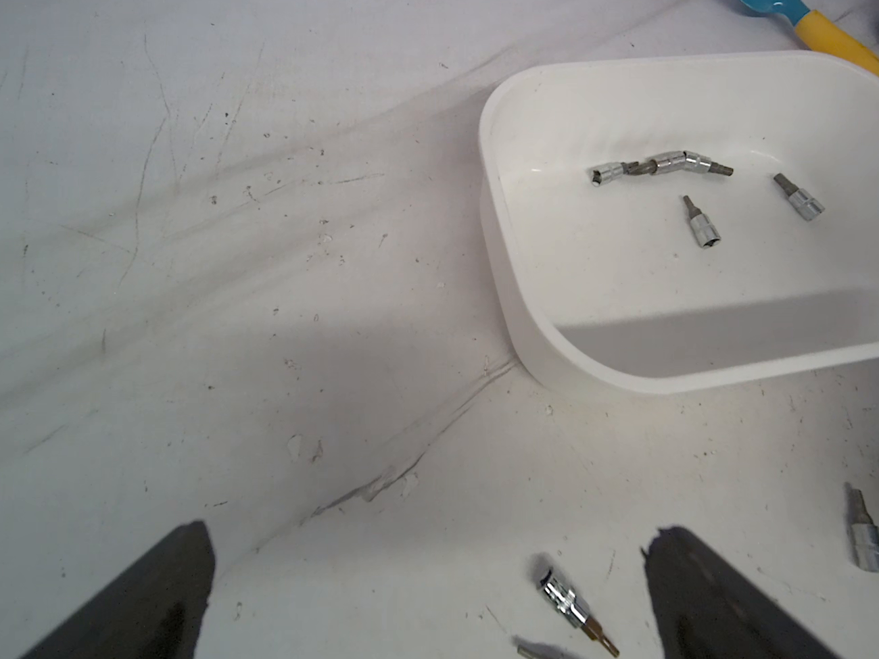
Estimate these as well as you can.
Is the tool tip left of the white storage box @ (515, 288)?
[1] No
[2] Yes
2
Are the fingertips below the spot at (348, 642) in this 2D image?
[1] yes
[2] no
2
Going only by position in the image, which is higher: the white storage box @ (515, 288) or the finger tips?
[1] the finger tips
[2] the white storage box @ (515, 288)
2
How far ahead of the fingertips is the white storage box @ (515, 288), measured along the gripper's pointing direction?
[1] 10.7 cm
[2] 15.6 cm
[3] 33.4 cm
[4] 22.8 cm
1
